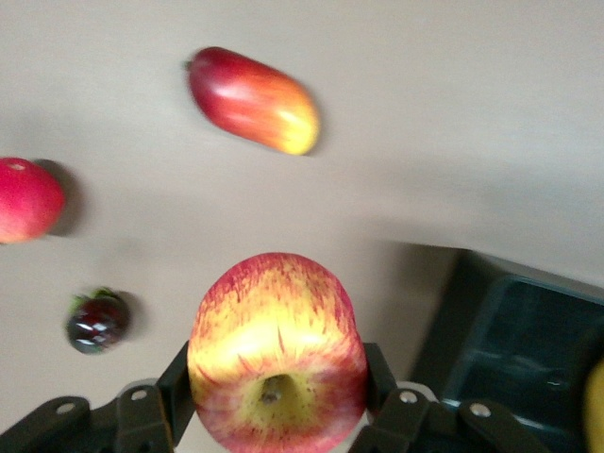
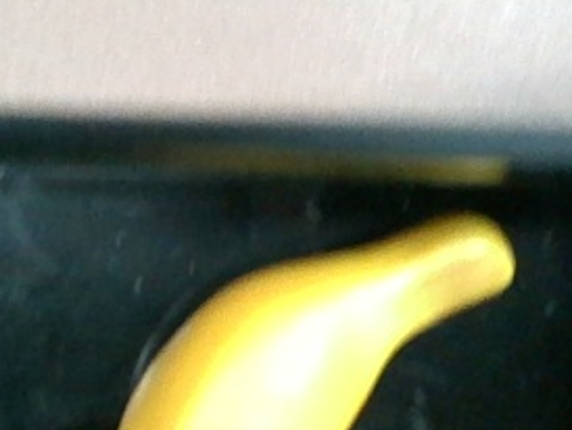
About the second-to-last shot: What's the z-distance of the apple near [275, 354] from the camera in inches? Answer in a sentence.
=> It's roughly 4.5 in from the lens.
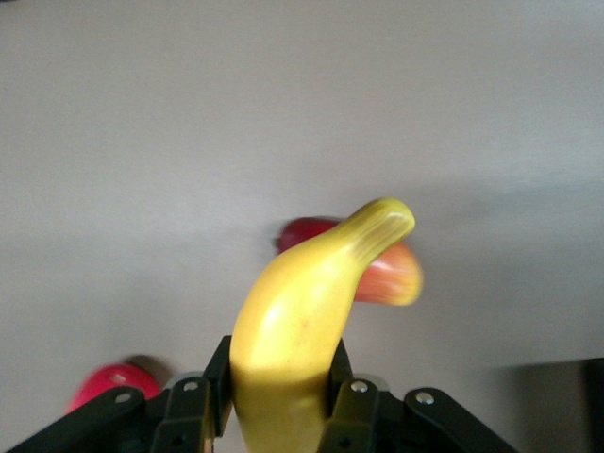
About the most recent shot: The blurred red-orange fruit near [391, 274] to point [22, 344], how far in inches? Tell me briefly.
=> Around 14.7 in.
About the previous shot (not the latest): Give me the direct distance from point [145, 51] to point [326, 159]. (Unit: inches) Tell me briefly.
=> Estimated: 2.6 in.
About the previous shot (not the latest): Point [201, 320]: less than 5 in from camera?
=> No.
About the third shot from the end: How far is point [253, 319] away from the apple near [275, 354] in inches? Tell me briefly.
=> About 0.5 in.
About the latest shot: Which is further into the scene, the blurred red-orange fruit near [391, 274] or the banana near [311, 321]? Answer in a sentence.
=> The blurred red-orange fruit is more distant.
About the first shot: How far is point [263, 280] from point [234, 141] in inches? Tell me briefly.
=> Around 9.9 in, point to point.
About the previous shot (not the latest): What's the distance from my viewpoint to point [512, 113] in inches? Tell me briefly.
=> Somewhere near 7.1 in.
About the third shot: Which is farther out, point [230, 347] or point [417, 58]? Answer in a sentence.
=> My answer is point [417, 58].
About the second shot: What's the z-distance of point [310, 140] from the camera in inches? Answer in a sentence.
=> The camera is 4.6 in from point [310, 140].
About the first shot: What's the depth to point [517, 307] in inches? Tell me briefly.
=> Approximately 14.8 in.
